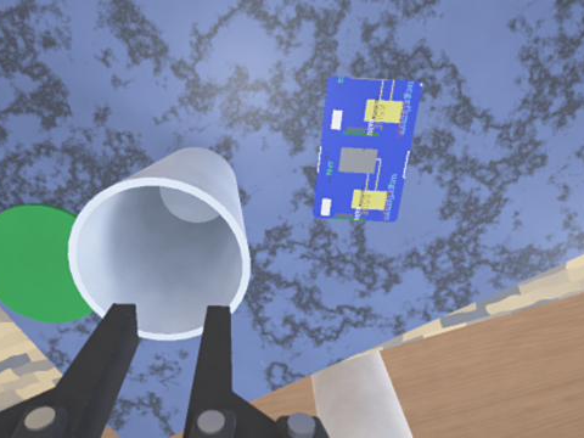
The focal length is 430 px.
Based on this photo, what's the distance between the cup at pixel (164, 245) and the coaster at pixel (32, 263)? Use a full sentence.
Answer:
In the real scene, the cup at pixel (164, 245) and the coaster at pixel (32, 263) are separated by 10.7cm, point to point.
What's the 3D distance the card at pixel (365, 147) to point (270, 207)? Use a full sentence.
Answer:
The estimated distance from point (270, 207) to the card at pixel (365, 147) is 6.8cm.
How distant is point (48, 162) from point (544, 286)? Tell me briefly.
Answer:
Point (48, 162) lies at a distance from point (544, 286) of about 33.6cm.
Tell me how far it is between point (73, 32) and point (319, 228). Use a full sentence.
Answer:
In the real scene, point (73, 32) and point (319, 228) are separated by 18.3cm, point to point.
